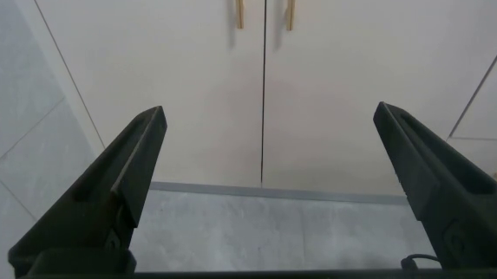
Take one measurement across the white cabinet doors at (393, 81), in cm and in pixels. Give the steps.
Real span ≈ 38.1 cm
Opposite edges: (265, 81), (479, 81)
Span in pixels = 479 − 265 = 214 px
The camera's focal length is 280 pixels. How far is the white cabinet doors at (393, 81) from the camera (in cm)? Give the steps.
Depth = focal length × real span ÷ span in pixels = 280 × 38.1 ÷ 214 = 49.9 cm
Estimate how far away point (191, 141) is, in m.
0.655
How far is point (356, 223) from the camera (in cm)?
77.4
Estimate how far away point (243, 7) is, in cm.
42.7
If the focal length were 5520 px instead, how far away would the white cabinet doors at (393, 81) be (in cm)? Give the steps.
Depth = focal length × real span ÷ span in pixels = 5520 × 38.1 ÷ 214 = 982.8 cm
